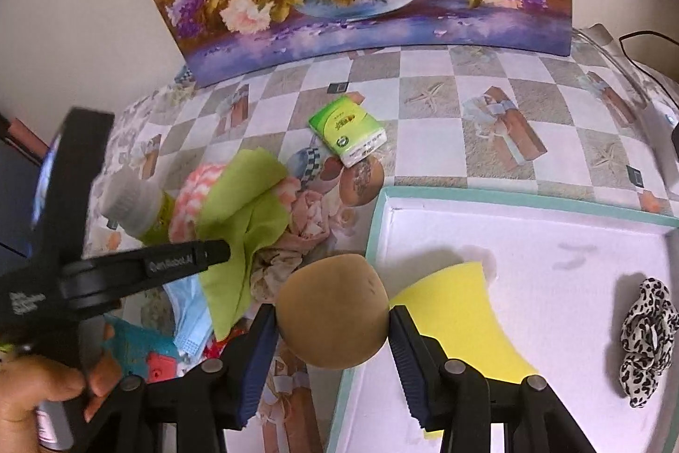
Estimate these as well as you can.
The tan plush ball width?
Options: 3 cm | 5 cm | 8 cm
5 cm
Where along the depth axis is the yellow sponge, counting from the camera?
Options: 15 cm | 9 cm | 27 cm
15 cm
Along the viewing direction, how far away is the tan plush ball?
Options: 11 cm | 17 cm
11 cm
